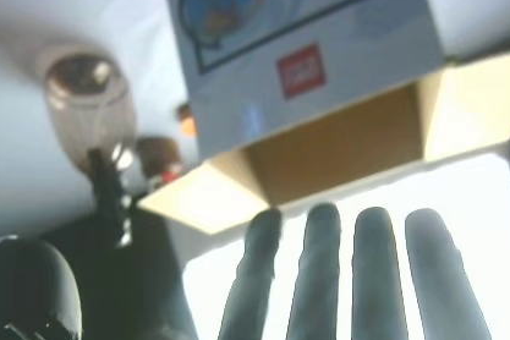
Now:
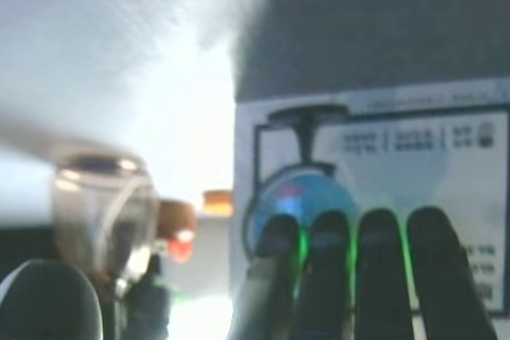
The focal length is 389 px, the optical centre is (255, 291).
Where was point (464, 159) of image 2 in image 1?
out of view
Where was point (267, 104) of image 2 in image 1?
out of view
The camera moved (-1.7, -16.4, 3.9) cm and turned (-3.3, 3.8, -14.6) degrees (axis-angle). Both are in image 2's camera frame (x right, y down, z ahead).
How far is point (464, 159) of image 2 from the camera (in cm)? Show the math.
Match in image 1: out of view, so can't triangulate
Depth by eye ≈ 17.0 cm
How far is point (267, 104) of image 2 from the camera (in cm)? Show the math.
Match in image 1: out of view, so can't triangulate
Depth by eye ≈ 19.5 cm
